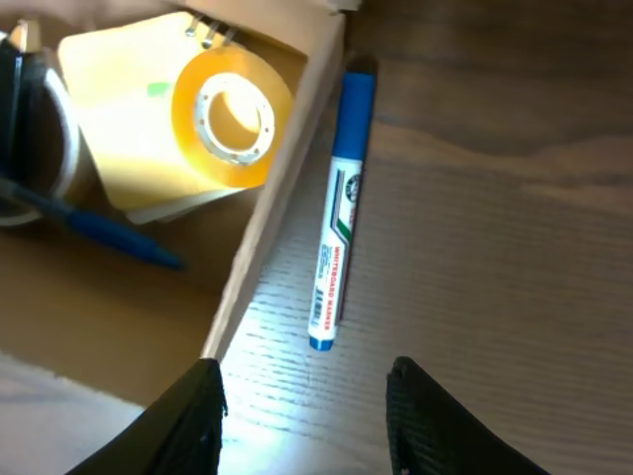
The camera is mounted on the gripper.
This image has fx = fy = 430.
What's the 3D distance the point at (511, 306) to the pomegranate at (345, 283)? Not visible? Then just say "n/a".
n/a
What's the distance from my viewpoint to the point at (576, 102)?
20.1 centimetres
From the camera, how far is the point at (108, 202)?
21.8 centimetres
Please verify whether the lens is less than 15 centimetres from the blue pen at (83, 217). Write 1 for yes and 0 for no. Not visible? Then just say "n/a".
0
